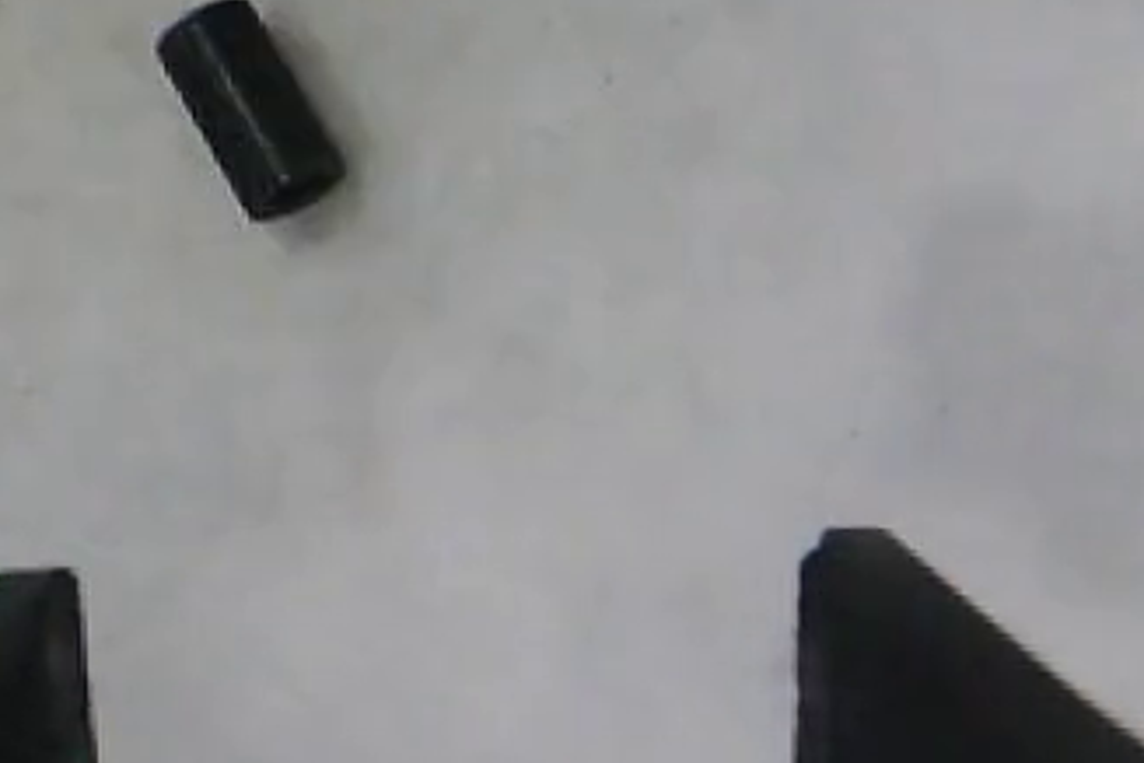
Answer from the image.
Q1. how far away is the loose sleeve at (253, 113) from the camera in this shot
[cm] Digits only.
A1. 25.3

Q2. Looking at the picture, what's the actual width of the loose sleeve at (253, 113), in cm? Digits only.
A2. 1.6

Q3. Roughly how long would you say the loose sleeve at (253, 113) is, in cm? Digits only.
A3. 3.5

